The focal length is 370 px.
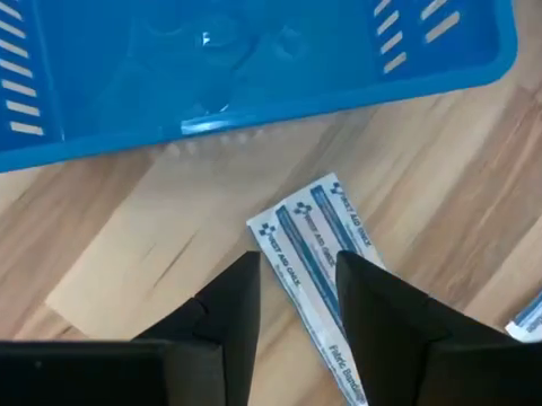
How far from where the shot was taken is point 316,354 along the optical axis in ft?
0.47

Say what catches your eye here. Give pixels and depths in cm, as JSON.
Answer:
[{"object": "blue-striped bandage packet", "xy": [313, 230], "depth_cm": 14.3}]

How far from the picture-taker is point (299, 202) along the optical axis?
143 mm

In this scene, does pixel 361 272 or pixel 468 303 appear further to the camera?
pixel 468 303

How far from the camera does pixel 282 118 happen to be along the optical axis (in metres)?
0.08

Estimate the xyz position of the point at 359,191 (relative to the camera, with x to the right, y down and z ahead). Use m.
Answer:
(0.035, -0.005, 0.143)

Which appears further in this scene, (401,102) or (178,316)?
(401,102)

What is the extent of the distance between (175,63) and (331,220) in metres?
0.09

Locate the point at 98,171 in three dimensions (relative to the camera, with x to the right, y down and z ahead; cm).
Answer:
(-6.7, -1.2, 14.1)

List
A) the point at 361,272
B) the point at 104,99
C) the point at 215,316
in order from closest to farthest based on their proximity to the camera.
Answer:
the point at 215,316
the point at 361,272
the point at 104,99

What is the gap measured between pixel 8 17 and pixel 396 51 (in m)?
0.14

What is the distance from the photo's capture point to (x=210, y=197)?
5.58 inches

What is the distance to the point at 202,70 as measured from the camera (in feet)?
0.46

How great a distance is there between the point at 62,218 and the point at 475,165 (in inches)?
6.42

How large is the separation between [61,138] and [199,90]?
2.17 inches

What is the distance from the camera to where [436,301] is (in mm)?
73

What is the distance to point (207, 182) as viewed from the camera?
0.465 ft

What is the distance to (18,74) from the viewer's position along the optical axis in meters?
0.13
